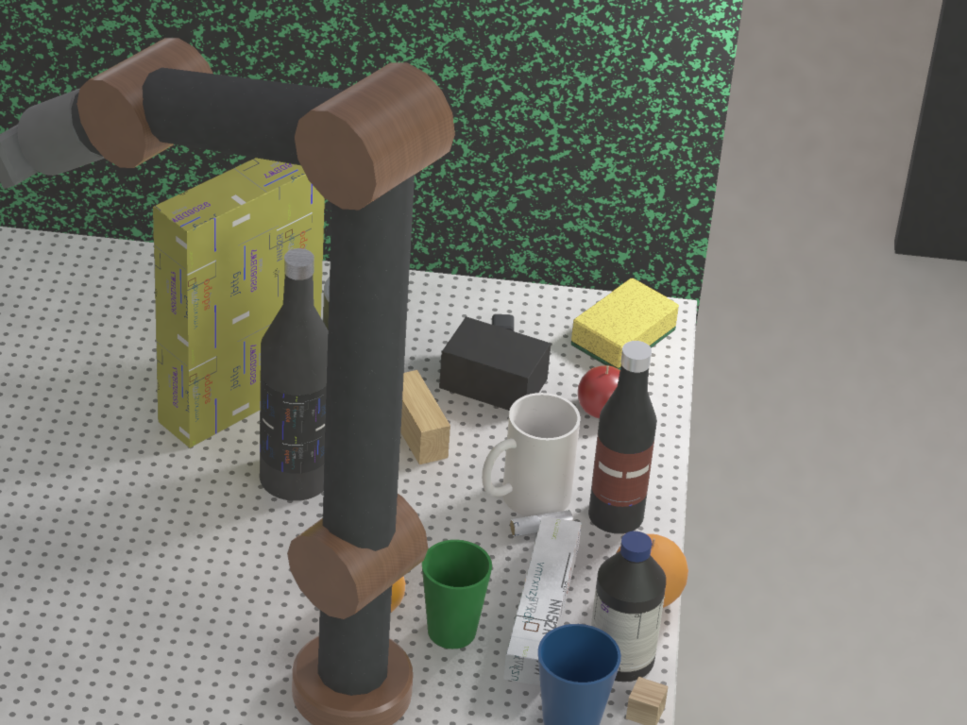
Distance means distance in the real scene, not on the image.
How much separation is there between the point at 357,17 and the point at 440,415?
502mm

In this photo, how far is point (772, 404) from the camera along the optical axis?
167.19 inches

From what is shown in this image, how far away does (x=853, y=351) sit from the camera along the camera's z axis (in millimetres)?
4358

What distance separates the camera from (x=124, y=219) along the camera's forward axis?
10.942 ft

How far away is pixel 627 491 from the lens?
9.295ft

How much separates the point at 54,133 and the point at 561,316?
0.787 m

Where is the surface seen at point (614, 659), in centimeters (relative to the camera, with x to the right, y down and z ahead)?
(12.7, 28.8, 262.0)

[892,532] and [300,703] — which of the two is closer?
[300,703]

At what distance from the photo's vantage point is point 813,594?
393.0cm

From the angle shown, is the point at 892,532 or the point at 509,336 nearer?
the point at 509,336

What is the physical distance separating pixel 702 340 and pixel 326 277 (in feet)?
4.266

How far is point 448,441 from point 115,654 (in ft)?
1.488

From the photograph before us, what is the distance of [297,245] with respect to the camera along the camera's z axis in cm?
288.2

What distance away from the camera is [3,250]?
3176mm

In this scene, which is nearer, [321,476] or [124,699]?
[124,699]

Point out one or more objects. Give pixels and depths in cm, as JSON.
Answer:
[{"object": "box", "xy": [542, 596], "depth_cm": 274.3}]

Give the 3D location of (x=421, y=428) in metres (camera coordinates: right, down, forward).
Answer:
(-0.067, 0.071, 2.910)

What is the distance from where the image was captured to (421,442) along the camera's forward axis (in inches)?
114.76
